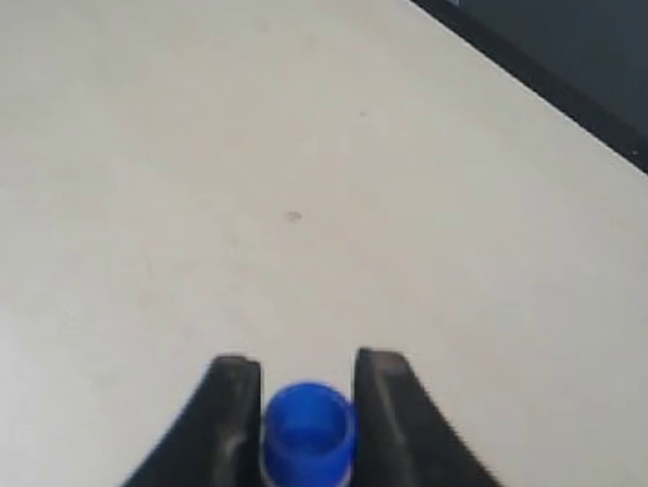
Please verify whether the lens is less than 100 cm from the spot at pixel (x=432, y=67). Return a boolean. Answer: True
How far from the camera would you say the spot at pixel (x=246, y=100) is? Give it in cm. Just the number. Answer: 50.2
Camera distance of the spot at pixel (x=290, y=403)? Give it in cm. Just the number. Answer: 10.9
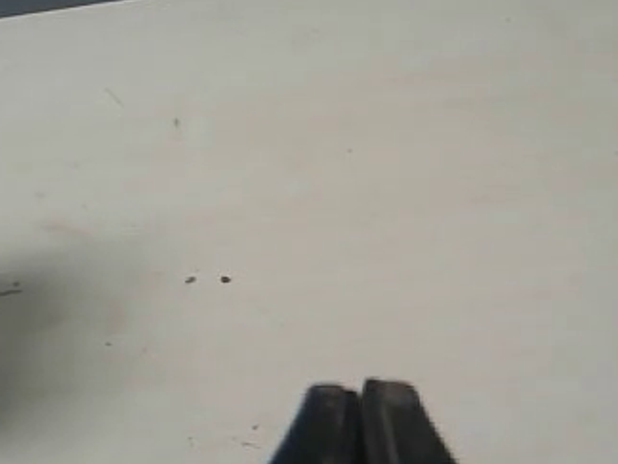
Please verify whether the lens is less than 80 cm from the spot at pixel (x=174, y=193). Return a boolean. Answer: True
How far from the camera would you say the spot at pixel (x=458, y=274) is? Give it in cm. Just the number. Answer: 39.1
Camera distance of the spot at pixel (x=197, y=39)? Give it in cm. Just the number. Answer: 59.7
